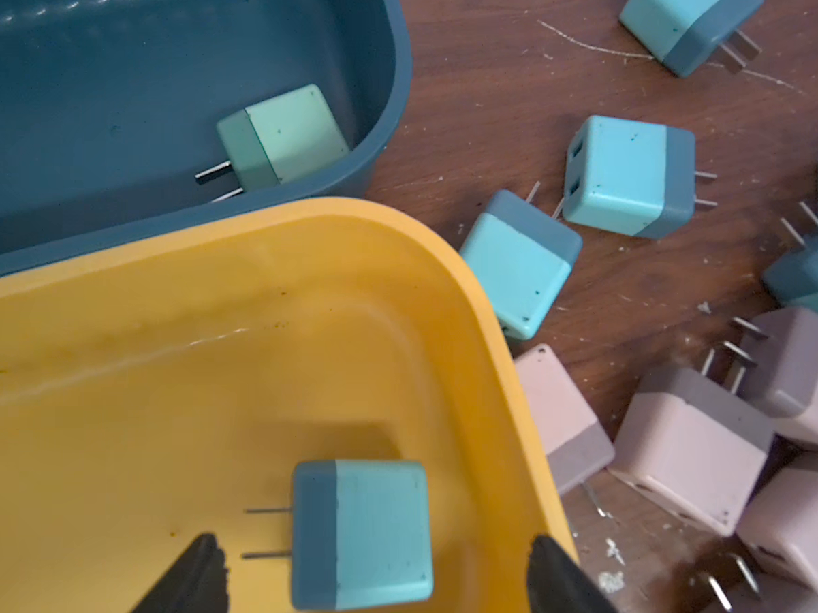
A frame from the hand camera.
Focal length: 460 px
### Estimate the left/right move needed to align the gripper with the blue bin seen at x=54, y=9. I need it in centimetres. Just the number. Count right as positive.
-15.5

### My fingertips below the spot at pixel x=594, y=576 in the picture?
no

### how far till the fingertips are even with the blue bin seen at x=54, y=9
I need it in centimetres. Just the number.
19.7

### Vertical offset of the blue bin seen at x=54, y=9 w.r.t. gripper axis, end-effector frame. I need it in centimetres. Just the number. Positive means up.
+9.9

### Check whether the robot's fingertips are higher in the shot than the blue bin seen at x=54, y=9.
no

